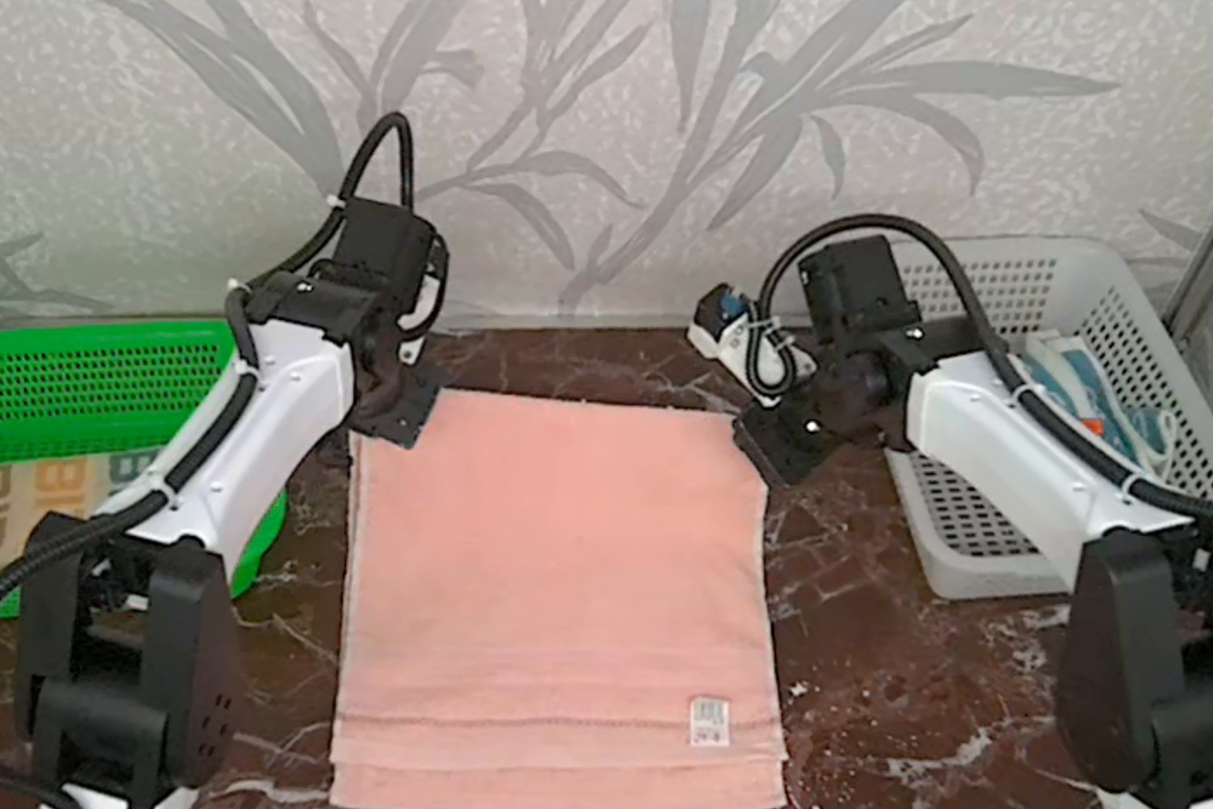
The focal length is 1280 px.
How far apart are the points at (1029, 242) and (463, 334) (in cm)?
54.4
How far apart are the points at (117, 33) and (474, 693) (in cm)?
60.3
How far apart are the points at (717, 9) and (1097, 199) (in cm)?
42.4
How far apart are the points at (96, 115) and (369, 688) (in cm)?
54.1
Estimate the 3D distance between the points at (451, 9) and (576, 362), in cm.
34.9
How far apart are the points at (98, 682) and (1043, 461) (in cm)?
48.1
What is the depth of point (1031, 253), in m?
1.176
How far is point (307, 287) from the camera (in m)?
0.761
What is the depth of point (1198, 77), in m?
1.082
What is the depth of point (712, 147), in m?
1.140
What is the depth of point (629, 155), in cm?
114.6
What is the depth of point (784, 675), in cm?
99.4
